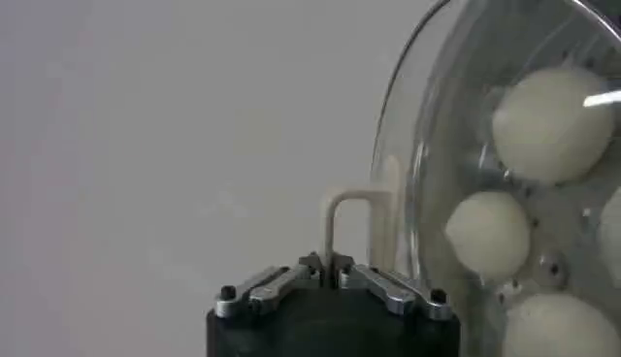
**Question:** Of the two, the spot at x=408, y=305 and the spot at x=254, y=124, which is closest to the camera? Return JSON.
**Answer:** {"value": "spot at x=408, y=305"}

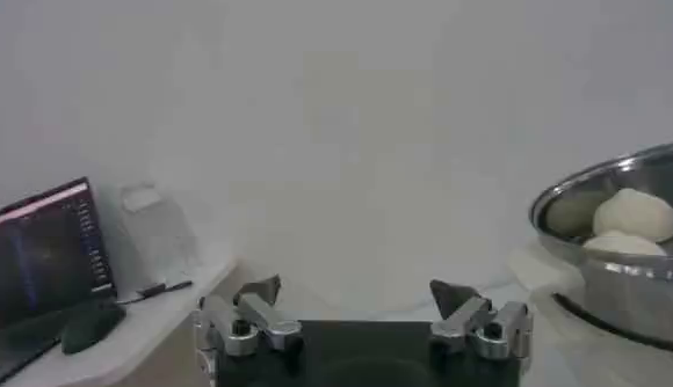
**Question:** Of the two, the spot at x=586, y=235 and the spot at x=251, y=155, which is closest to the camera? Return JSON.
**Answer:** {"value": "spot at x=586, y=235"}

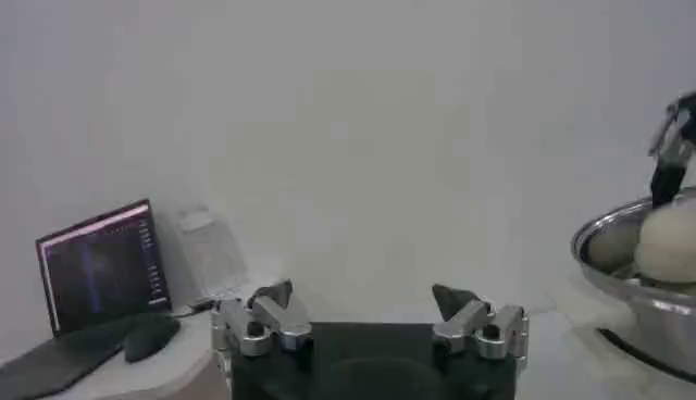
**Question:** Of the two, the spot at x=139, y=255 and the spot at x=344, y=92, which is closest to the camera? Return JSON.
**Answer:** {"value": "spot at x=344, y=92"}

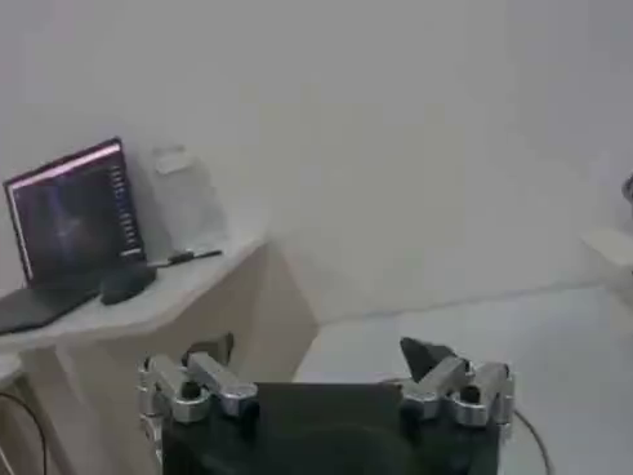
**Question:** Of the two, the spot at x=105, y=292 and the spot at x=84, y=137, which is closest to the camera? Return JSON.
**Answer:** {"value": "spot at x=105, y=292"}

